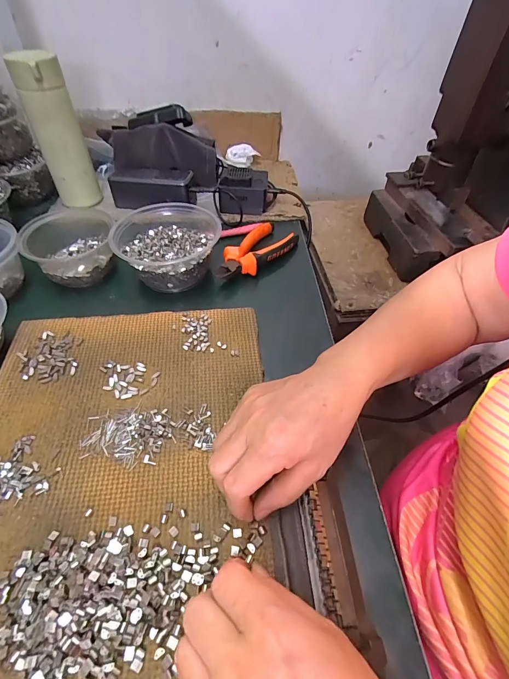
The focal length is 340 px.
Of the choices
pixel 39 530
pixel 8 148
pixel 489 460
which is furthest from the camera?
pixel 8 148

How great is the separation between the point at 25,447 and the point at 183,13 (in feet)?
2.108

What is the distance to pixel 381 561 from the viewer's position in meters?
0.248

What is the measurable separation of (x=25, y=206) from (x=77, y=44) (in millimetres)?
281

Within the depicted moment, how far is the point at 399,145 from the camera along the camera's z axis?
70.2 centimetres

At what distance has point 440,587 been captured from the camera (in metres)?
0.255

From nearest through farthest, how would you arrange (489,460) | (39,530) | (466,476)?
(489,460)
(466,476)
(39,530)

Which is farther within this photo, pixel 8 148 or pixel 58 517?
pixel 8 148

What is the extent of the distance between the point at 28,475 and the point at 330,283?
414 millimetres

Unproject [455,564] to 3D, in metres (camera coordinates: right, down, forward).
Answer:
(0.148, 0.166, 0.251)

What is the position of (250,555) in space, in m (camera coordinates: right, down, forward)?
(-0.003, 0.155, 0.244)

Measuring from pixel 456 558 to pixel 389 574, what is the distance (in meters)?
0.053

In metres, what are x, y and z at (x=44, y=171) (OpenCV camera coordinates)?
(-0.336, -0.268, 0.545)

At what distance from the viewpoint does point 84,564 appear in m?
0.234

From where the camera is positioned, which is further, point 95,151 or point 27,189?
point 95,151

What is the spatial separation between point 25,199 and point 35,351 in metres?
0.343

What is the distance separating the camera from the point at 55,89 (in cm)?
44.9

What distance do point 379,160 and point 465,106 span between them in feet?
1.221

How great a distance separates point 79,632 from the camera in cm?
21.0

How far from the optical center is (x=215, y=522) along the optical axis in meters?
0.260

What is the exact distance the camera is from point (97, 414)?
319 millimetres

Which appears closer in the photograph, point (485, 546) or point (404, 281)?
point (485, 546)

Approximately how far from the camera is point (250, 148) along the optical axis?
65.7 centimetres
